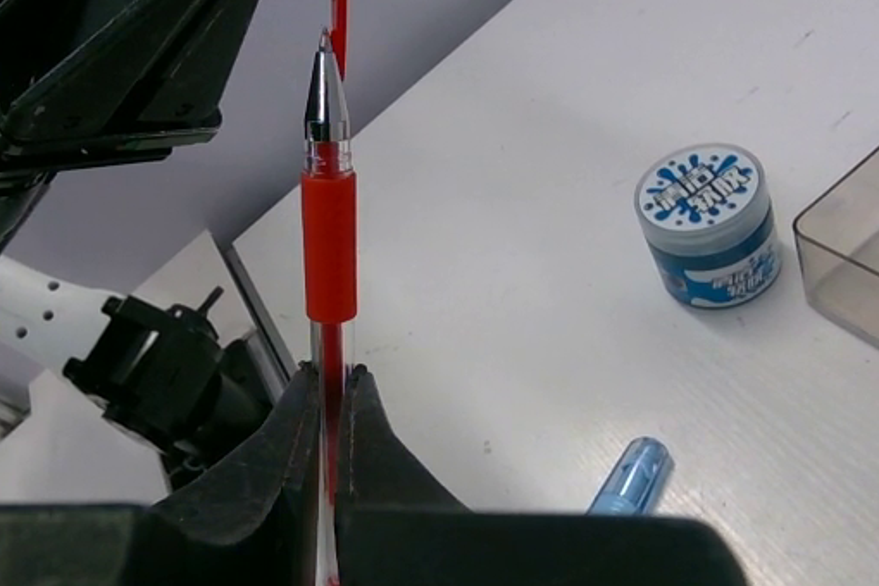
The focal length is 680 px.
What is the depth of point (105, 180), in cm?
68.1
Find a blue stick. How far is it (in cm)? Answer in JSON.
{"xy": [631, 478], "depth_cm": 34.5}
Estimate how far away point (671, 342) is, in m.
0.388
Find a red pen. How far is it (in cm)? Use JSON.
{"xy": [326, 238], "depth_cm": 12.6}
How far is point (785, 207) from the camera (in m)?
0.397
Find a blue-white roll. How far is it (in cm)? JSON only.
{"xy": [709, 226], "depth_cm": 33.7}
